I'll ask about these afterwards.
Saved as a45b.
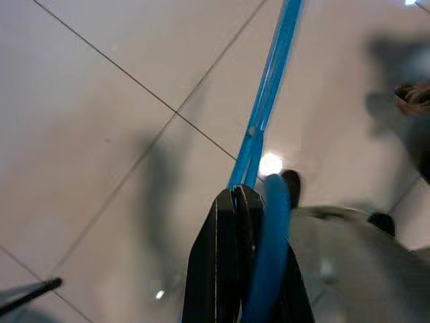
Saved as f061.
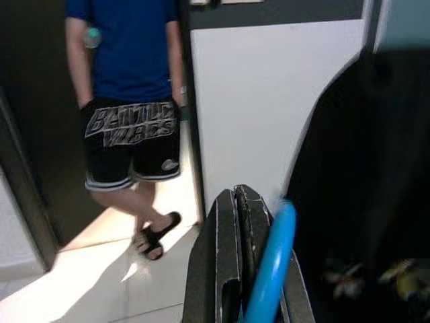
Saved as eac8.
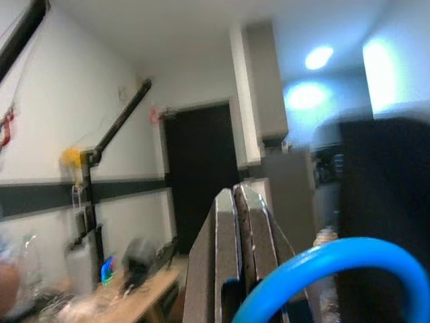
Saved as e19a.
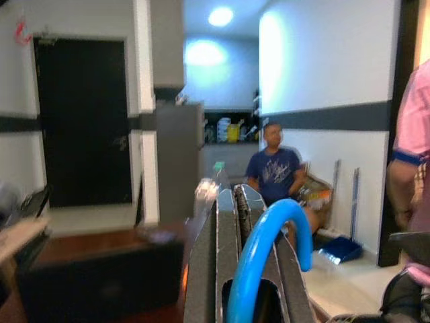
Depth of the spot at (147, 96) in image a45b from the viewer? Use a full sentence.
The distance from the camera to the spot at (147, 96) in image a45b is 65.2 centimeters.
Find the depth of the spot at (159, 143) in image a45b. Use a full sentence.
The spot at (159, 143) in image a45b appears at a camera distance of 64.9 centimeters.
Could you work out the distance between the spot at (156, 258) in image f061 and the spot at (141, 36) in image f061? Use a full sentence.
A string stretched from the spot at (156, 258) in image f061 to the spot at (141, 36) in image f061 would measure 89.8 centimeters.
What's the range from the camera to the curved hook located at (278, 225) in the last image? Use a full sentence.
The estimated depth of the curved hook located at (278, 225) in the last image from the camera is 7.2 centimeters.
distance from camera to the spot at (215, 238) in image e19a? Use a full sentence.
The spot at (215, 238) in image e19a has a depth from the camera of 7.6 centimeters.
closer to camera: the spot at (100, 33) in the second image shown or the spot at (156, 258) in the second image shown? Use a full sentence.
Checking the spot at (100, 33) in the second image shown against the spot at (156, 258) in the second image shown, the one with less depth is the spot at (100, 33) in the second image shown.
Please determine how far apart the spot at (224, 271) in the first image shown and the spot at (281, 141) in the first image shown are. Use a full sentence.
Measured in 3D, the distance from the spot at (224, 271) in the first image shown to the spot at (281, 141) in the first image shown is 56.3 centimeters.
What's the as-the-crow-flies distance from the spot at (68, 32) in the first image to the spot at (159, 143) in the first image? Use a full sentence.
The spot at (68, 32) in the first image and the spot at (159, 143) in the first image sit about 36.0 centimeters from each other.
